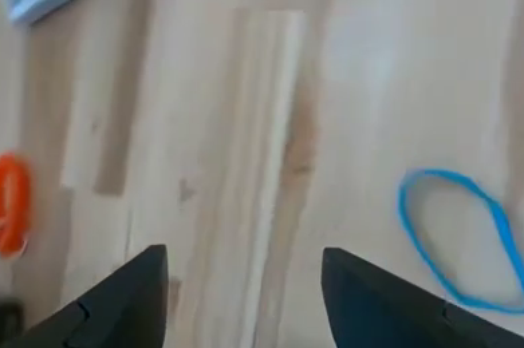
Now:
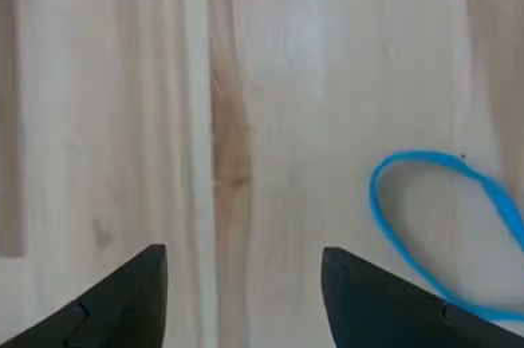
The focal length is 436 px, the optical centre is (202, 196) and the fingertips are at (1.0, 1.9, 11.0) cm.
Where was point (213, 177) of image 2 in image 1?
[282, 162]
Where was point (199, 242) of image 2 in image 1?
[261, 211]
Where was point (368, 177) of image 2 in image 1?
[400, 183]
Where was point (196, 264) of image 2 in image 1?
[255, 227]
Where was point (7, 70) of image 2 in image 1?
[135, 50]
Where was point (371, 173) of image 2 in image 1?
[404, 180]
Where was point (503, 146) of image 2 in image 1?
[510, 177]
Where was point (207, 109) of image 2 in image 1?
[287, 109]
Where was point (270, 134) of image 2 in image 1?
[332, 137]
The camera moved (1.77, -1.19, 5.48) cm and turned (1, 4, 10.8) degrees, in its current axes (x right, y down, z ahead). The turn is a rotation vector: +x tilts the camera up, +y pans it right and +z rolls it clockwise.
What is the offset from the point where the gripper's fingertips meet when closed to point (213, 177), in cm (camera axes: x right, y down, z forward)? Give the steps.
Match in image 1: (282, 162)
Lens distortion: small
Corrected for the turn = (282, 162) rotated by (-1, -4, -10.8) degrees = (244, 159)
Shift in x = 244 - 213 = 31 px
Pixels from centre = 244 - 202 = 42 px
Depth = (focal length * move right - pixels from centre * move ahead) / shift = (436 * 1.77 - 42 * 5.48) / 31 = (771.72 - 230.16) / 31 = 541.56 / 31 = 17.5 cm
Right of the camera = (x - centre x) * depth / focal length = (213 - 202) * 17.5 / 436 = 0.4 cm
Down from the camera = (y - centre y) * depth / focal length = (177 - 196) * 17.5 / 436 = -0.8 cm
Offset = (right, down, depth) - fingertips = (0.4, -0.8, 17.5) - (1.0, 1.9, 11.0) = (-0.6, -2.7, 6.5) cm
Between the fingers? no
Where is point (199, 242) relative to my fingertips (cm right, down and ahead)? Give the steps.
Match in image 1: (261, 211)
Lens distortion: small
Corrected for the turn = (261, 211) rotated by (-1, -4, -10.8) degrees = (233, 210)
Shift in x = 233 - 199 = 34 px
Pixels from centre = 233 - 202 = 31 px
Depth = (focal length * move right - pixels from centre * move ahead) / shift = (436 * 1.77 - 31 * 5.48) / 34 = (771.72 - 169.88) / 34 = 601.84 / 34 = 17.7 cm
Right of the camera = (x - centre x) * depth / focal length = (199 - 202) * 17.7 / 436 = -0.1 cm
Down from the camera = (y - centre y) * depth / focal length = (242 - 196) * 17.7 / 436 = 1.9 cm
Offset = (right, down, depth) - fingertips = (-0.1, 1.9, 17.7) - (1.0, 1.9, 11.0) = (-1.1, 0.0, 6.7) cm
Between the fingers? no
